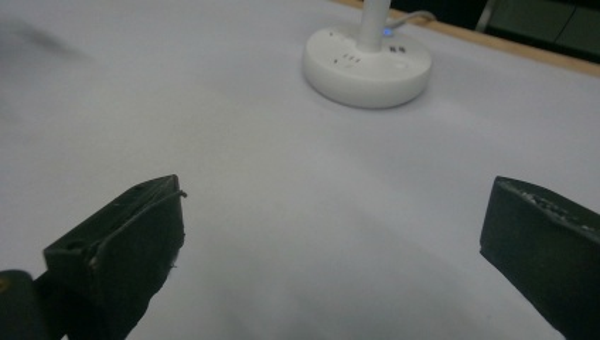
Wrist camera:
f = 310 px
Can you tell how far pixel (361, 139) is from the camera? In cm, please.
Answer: Close to 23.7 cm.
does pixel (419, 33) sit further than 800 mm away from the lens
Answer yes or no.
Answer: No.
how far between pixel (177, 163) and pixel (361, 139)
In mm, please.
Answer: Estimated: 136 mm.
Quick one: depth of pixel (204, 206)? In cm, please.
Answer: The depth is 18.8 cm.
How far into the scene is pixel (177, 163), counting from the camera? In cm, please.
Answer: It's about 21.1 cm away.
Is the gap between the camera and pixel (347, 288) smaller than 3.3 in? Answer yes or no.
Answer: No.
